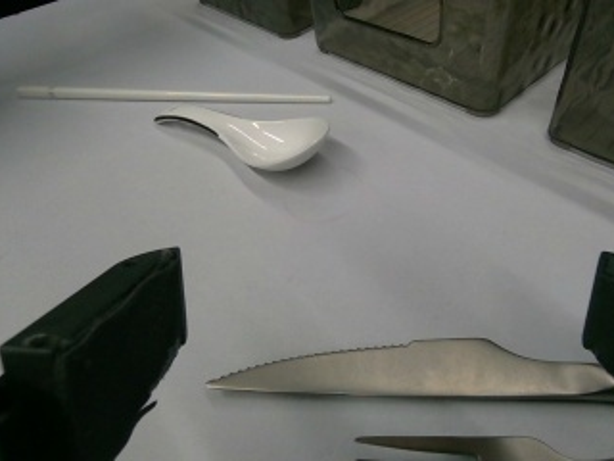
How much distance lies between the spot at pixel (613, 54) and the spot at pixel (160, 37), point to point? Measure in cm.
roughly 34.4 cm
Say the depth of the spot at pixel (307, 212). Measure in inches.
roughly 7.8 in
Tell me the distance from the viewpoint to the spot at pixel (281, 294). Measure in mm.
roughly 170 mm
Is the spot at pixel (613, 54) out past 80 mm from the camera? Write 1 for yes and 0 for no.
1
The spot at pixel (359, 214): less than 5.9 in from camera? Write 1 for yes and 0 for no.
0
